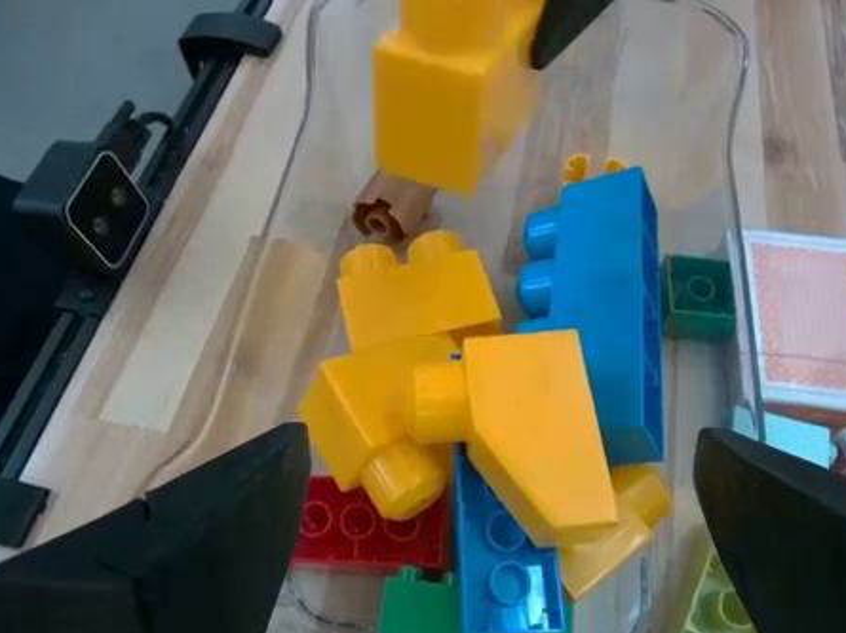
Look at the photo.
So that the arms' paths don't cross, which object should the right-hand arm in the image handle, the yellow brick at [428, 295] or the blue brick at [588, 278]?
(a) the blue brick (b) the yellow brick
(a) the blue brick
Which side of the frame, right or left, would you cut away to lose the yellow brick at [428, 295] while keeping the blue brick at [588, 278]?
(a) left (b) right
(a) left
